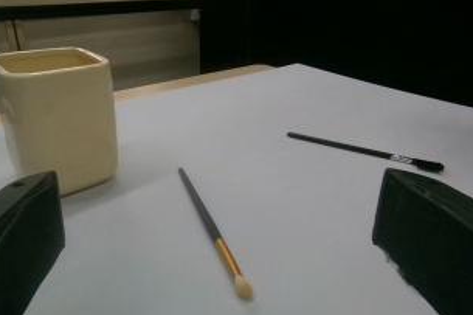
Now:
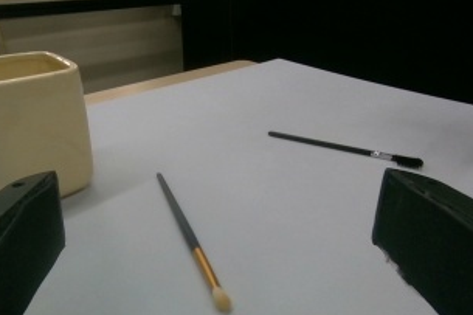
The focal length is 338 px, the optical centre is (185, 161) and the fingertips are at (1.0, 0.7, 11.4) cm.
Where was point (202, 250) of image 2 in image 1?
[224, 241]
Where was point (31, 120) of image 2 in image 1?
[64, 111]
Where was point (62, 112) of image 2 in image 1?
[93, 105]
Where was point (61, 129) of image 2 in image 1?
[91, 121]
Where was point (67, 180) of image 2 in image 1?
[93, 171]
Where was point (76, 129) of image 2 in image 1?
[105, 122]
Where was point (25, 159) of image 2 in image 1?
[56, 148]
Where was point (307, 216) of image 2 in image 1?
[326, 214]
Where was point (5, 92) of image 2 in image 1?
[41, 83]
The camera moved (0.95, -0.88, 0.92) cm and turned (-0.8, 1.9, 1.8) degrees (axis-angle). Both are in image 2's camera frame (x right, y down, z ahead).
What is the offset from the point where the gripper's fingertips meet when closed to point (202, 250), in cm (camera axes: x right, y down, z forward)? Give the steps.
Match in image 1: (224, 241)
Lens distortion: small
Corrected for the turn = (224, 241) rotated by (0.8, -1.9, -1.8) degrees = (215, 235)
Disparity in y = 235 − 250 = -15 px
Pixels from centre = 235 − 161 = 74 px
Depth = (focal length × move down − pixels from centre × move ahead) / disparity = (338 × (-0.88) − 74 × 0.92) / (-15) = (-297.44 − 68.08) / (-15) = -365.52 / (-15) = 24.4 cm
Right of the camera = (x − centre x) × depth / focal length = (202 − 185) × 24.4 / 338 = 1.2 cm
Down from the camera = (y − centre y) × depth / focal length = (250 − 161) × 24.4 / 338 = 6.4 cm
Offset = (right, down, depth) − fingertips = (1.2, 6.4, 24.4) − (1.0, 0.7, 11.4) = (0.2, 5.7, 13.0) cm
Between the fingers? no
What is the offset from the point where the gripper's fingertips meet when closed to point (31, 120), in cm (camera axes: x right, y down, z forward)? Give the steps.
Match in image 1: (64, 111)
Lens distortion: small
Corrected for the turn = (64, 111) rotated by (0.8, -1.9, -1.8) degrees = (49, 110)
Disparity in x = 49 − 31 = 18 px
Pixels from centre = 49 − 185 = -136 px
Depth = (focal length × move right − pixels from centre × move ahead) / disparity = (338 × 0.95 − (-136) × 0.92) / 18 = (321.1 − (-125.12)) / 18 = 446.22 / 18 = 24.8 cm
Right of the camera = (x − centre x) × depth / focal length = (31 − 185) × 24.8 / 338 = -11.3 cm
Down from the camera = (y − centre y) × depth / focal length = (120 − 161) × 24.8 / 338 = -3.0 cm
Offset = (right, down, depth) − fingertips = (-11.3, -3.0, 24.8) − (1.0, 0.7, 11.4) = (-12.3, -3.7, 13.4) cm
Between the fingers? no
